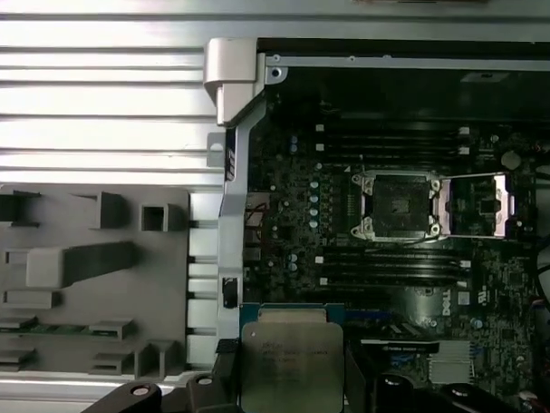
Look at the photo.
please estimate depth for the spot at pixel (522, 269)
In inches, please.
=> Maybe 14.7 in.
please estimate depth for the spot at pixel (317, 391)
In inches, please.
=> Maybe 5.8 in.
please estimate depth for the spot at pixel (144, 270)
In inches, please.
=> Maybe 15.6 in.
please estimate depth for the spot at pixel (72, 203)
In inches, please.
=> Maybe 15.8 in.
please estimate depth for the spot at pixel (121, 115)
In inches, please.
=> Maybe 16.2 in.
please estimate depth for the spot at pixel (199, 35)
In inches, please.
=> Maybe 16.4 in.
